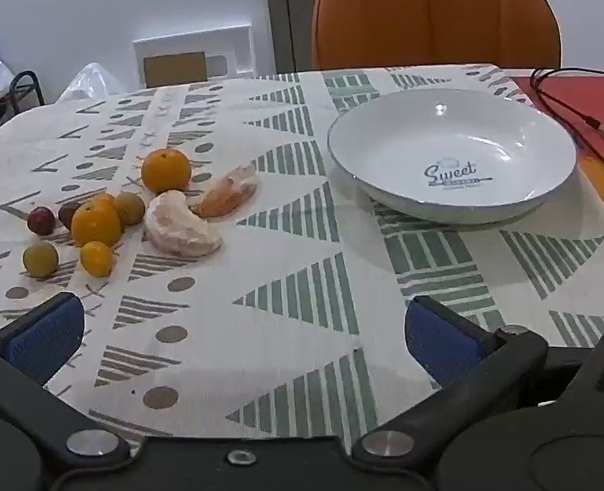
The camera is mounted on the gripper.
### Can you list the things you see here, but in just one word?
Fruit

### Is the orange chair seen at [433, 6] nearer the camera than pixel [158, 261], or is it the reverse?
Pixel [158, 261].

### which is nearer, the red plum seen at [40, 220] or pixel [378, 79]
The red plum seen at [40, 220].

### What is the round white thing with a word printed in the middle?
It is a shallow, empty white bowl with a thin dark rim.

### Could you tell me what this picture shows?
A robot gripper reaches over a table with a patterned cloth, where small round fruits and two pale orange pieces lie to the left of a shallow dish.

